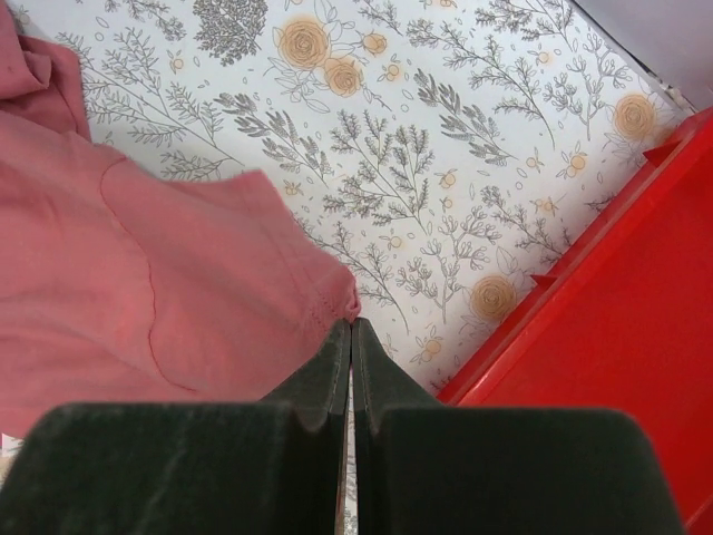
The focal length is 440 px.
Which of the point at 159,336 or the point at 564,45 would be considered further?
the point at 564,45

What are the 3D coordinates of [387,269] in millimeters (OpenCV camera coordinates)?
(25, -3, 364)

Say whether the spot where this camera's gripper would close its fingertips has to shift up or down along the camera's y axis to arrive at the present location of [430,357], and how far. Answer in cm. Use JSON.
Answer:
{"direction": "down", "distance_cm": 5.3}

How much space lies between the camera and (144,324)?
304mm

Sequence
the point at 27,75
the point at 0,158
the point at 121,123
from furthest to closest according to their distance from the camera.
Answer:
the point at 121,123 > the point at 27,75 > the point at 0,158

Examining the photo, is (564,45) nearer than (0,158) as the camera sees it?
No

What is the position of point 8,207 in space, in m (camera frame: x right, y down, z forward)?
(-0.248, -0.046, 0.308)

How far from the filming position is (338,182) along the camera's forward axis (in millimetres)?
358

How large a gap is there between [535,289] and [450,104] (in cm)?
17.1

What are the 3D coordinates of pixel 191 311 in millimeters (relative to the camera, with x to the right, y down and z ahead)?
(-115, 27, 302)

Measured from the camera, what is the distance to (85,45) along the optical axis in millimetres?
336

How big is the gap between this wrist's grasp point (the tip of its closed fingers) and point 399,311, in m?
0.221

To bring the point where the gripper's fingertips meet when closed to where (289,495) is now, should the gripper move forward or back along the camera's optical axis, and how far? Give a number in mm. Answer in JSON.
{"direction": "back", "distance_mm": 109}

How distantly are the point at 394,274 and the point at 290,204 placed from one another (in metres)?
0.103

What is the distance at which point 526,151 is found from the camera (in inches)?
14.62

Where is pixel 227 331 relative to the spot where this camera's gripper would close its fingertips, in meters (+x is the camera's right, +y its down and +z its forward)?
(-0.089, 0.022, 0.156)

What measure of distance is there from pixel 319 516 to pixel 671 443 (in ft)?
1.485

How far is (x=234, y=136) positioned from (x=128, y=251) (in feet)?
0.402

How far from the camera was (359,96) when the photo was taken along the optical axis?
357 mm

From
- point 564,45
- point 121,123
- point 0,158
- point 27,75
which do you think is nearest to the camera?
point 0,158

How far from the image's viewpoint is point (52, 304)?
1.014 feet

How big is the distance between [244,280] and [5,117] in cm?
18.5

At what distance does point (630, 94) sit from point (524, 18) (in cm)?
11.4

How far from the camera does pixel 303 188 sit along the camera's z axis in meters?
0.356

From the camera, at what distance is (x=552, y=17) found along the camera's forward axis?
14.52 inches

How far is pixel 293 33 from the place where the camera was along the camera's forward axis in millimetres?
350
